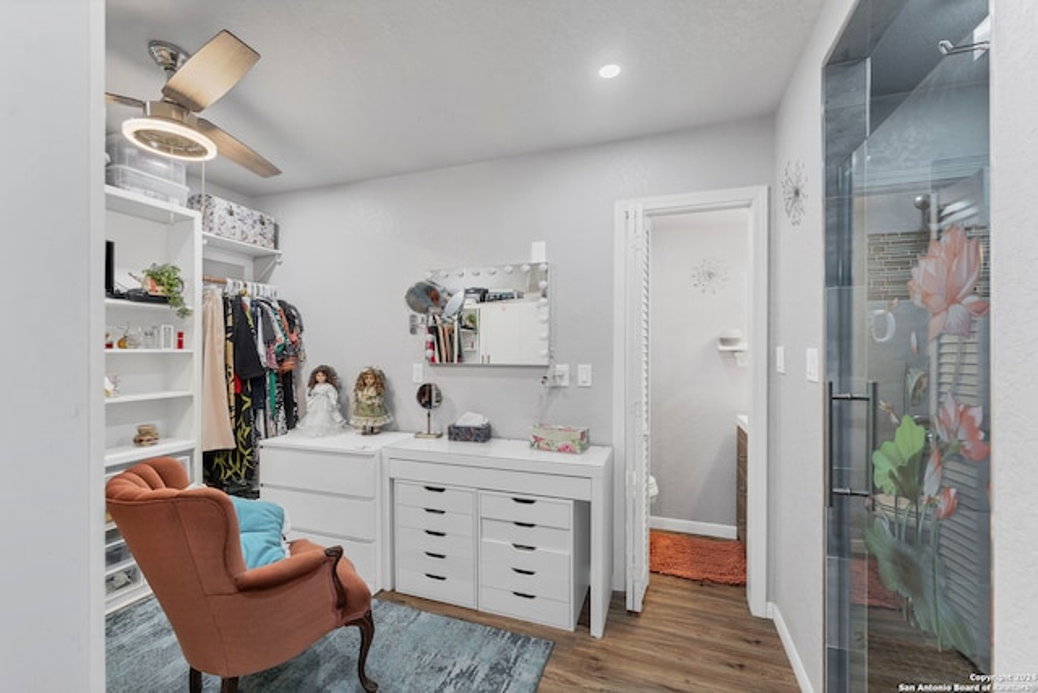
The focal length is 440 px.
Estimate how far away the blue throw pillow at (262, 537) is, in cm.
183.4
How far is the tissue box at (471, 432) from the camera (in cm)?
264.3
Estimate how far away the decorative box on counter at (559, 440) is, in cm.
240.8
